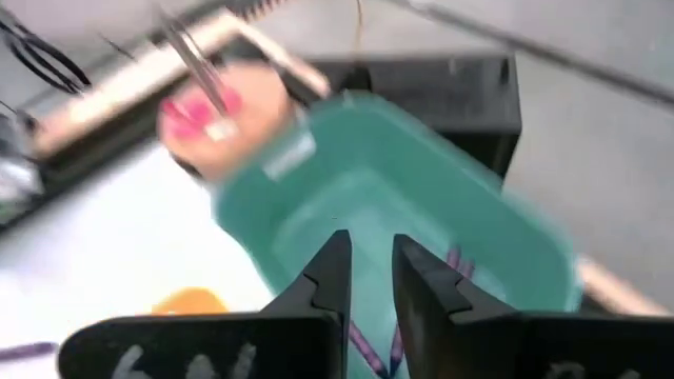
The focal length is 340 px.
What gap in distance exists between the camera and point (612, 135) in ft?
4.165

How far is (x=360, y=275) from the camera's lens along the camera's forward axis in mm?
273

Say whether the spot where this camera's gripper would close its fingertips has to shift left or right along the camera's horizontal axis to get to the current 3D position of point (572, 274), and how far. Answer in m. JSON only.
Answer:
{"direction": "right", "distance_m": 0.106}

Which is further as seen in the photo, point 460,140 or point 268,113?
point 460,140

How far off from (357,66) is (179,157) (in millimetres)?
207

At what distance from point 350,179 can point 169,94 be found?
0.287 metres

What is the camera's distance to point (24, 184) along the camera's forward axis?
0.376 m

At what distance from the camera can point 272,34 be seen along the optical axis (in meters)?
2.109

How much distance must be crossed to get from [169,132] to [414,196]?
0.265 m

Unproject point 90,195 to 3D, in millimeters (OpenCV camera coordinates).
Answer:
(-281, 6, 377)

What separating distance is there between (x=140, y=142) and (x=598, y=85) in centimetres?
171.1

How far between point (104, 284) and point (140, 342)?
0.348 m

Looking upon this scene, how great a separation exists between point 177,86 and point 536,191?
1.202 m

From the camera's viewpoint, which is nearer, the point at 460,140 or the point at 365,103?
the point at 365,103

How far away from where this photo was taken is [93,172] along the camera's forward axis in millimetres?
390

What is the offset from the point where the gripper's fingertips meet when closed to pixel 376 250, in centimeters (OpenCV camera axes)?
(1.9, 3.1, 17.2)

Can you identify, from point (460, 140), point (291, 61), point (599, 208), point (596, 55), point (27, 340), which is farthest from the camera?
point (596, 55)

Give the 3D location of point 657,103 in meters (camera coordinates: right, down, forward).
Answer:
(1.232, -0.337, 1.313)

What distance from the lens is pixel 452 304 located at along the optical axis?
0.063 metres

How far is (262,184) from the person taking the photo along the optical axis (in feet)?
0.889

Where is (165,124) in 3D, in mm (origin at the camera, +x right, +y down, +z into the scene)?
(-190, -71, 367)

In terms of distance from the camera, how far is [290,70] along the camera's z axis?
16.31 inches

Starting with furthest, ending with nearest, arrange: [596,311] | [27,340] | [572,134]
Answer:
[572,134] → [27,340] → [596,311]

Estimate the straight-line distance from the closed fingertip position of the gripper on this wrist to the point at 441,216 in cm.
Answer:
16.7

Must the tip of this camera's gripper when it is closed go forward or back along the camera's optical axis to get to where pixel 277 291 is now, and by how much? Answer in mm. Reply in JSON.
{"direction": "forward", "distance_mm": 120}

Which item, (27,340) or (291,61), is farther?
(291,61)

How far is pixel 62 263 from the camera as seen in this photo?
334 mm
